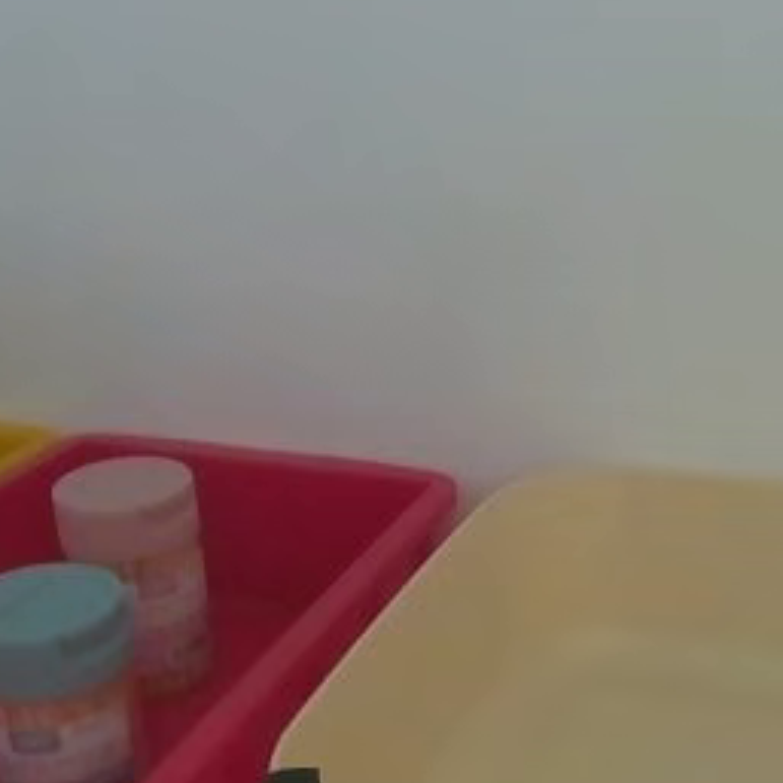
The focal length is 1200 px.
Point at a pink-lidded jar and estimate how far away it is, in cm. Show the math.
Pixel: (129, 513)
Endpoints: (117, 457), (157, 692)
Size in pixels = √((157 − 117)² + (692 − 457)²) = 238 px
Actual size ≈ 8.8 cm
Depth = focal length × actual size / size in pixels = 1200 × 8.8 / 238 = 44.4 cm
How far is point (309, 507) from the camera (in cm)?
48.9
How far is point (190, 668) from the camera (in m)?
0.452
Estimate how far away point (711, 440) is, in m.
0.455
